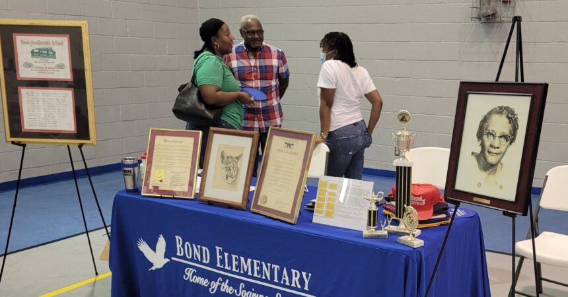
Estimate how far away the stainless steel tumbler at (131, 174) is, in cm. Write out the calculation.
Opposite edges: (130, 156), (130, 191)
Physical size ≈ 15.9 cm
Size in pixels = 191 − 156 = 35 px
Focal length ≈ 550 px
Distance = focal length × physical size ÷ size in pixels = 550 × 15.9 ÷ 35 = 249.9 cm
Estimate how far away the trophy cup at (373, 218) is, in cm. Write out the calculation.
Opposite edges: (373, 193), (373, 238)
Physical size ≈ 14.9 cm
Size in pixels = 238 − 193 = 45 px
Distance = focal length × physical size ÷ size in pixels = 550 × 14.9 ÷ 45 = 182.1 cm
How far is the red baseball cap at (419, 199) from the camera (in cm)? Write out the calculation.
Opposite edges: (390, 196), (443, 196)
Physical size ≈ 18.5 cm
Size in pixels = 443 − 390 = 53 px
Distance = focal length × physical size ÷ size in pixels = 550 × 18.5 ÷ 53 = 192.0 cm
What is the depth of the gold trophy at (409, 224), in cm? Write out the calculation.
Opposite edges: (411, 206), (411, 247)
Physical size ≈ 13.2 cm
Size in pixels = 247 − 206 = 41 px
Distance = focal length × physical size ÷ size in pixels = 550 × 13.2 ÷ 41 = 177.1 cm
